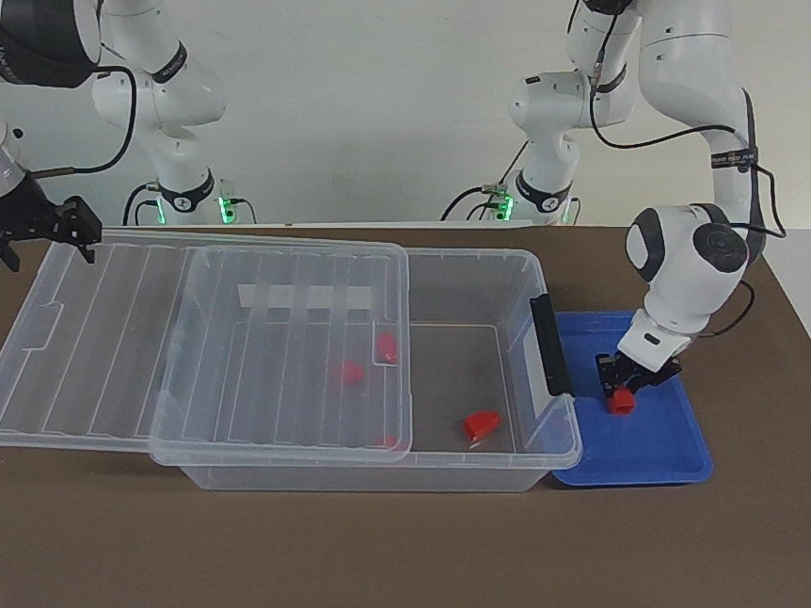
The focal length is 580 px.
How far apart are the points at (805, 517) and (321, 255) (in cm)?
87.0
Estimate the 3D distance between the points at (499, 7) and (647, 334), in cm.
108.7
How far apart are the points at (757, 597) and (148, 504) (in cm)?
90.5
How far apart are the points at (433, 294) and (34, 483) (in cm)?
76.2
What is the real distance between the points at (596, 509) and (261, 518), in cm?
51.9
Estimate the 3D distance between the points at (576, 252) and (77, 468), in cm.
102.1
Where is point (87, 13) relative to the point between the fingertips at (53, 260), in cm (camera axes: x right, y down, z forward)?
14.4, -19.9, -20.7
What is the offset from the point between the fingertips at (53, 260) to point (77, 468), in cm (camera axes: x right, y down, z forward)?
-5.9, 30.7, 18.0
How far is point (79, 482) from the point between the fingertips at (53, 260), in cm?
36.9
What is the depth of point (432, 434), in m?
0.966
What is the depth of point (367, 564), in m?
0.845
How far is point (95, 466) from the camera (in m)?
0.922
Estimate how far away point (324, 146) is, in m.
1.809
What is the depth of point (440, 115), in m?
1.744
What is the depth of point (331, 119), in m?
1.733
